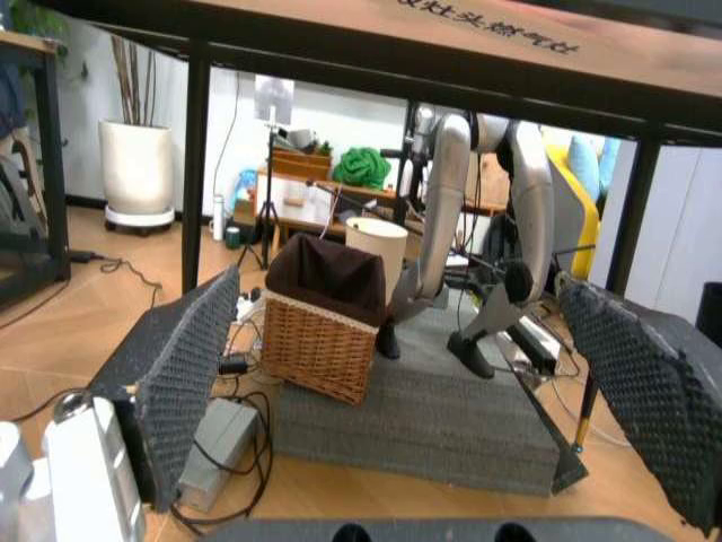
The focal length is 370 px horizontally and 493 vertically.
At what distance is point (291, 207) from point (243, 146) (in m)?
0.574

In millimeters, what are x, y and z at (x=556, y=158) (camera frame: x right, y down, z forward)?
(1319, -564, 2410)

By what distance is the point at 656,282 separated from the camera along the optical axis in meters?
1.536

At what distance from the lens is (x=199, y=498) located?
2.662 ft

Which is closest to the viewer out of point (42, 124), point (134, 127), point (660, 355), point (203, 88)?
point (660, 355)

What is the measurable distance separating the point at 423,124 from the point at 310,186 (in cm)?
126.9

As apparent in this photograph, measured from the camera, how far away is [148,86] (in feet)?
7.440

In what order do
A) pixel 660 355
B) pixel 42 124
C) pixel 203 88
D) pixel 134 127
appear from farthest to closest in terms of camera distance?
pixel 134 127 > pixel 42 124 > pixel 203 88 > pixel 660 355

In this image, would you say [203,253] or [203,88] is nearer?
[203,88]

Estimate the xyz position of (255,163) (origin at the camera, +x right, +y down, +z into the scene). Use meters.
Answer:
(-0.734, -0.579, 2.583)

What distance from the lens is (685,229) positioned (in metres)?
1.437

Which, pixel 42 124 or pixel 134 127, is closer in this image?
pixel 42 124

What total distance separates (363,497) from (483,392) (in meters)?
0.479

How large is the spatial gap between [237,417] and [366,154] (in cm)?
165.0

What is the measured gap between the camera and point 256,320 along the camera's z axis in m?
1.568

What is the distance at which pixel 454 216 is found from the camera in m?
1.028

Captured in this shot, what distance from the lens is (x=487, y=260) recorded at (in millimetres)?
2355

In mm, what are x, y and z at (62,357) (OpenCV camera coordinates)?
(-972, 211, 1176)

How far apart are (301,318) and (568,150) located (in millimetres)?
2202

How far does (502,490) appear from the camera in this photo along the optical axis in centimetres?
99.7

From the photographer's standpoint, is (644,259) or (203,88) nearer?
(203,88)

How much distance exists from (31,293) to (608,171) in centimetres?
312.7

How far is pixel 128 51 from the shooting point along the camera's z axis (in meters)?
2.168
